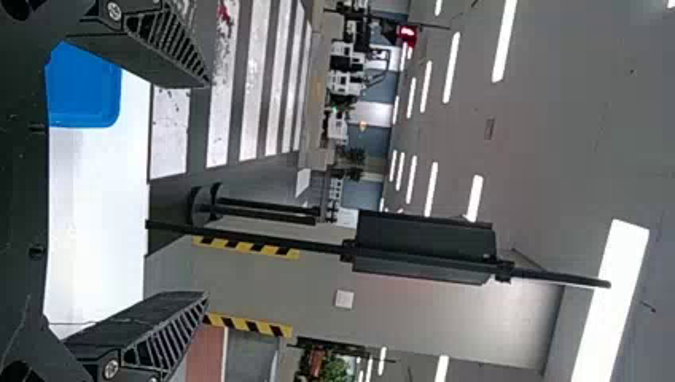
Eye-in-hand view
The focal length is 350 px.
### How much is the distance from the point at (444, 239) to the point at (118, 89) (feet)?
They're about 5.2 feet apart.

### Looking at this photo, what's the depth of the point at (446, 346) (feet)?
It's 8.1 feet away.

### Of the two, the point at (444, 239) and the point at (416, 306), which one is farther back?
Probably the point at (416, 306).

### For this image, is the camera closer to the point at (118, 89) or not, when compared with the point at (647, 317)? (Y/N)
Y

